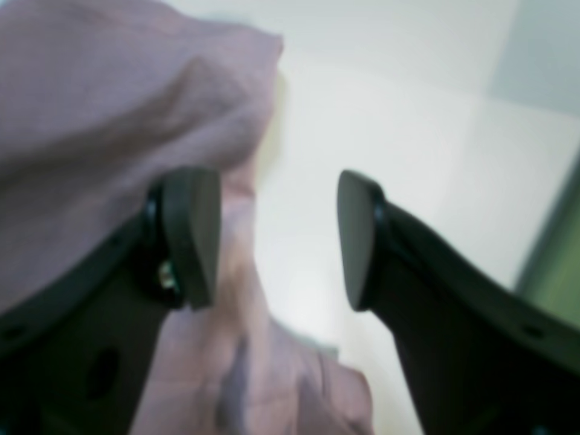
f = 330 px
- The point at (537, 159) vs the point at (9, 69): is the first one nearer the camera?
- Nope.
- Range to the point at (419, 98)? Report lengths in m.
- About 0.201m.
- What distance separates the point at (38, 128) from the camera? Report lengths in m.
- About 0.119m.
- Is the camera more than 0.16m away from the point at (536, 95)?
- Yep.
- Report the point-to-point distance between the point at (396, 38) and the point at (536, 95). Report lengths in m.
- About 0.122m.
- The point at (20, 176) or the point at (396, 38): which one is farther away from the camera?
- The point at (396, 38).
